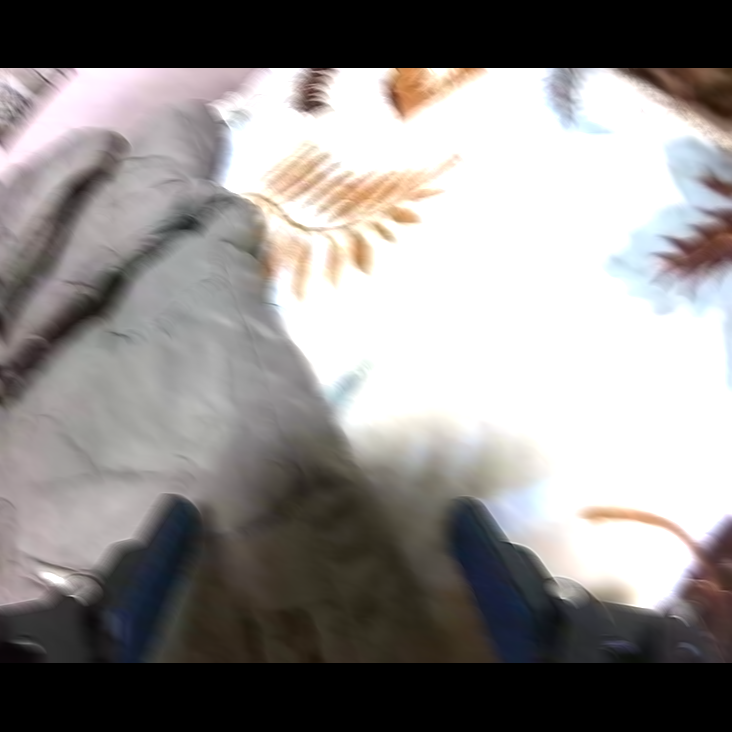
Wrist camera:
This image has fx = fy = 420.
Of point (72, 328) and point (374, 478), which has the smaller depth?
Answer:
point (374, 478)
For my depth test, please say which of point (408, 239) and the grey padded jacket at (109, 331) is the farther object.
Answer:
the grey padded jacket at (109, 331)
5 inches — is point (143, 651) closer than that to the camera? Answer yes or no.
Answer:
yes
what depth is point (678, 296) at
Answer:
approx. 4.7 inches
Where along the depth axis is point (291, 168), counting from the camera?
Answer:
approx. 10.7 inches
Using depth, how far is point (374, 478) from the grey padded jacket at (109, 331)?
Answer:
approx. 7.3 inches
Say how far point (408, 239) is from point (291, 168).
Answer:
approx. 5.3 inches
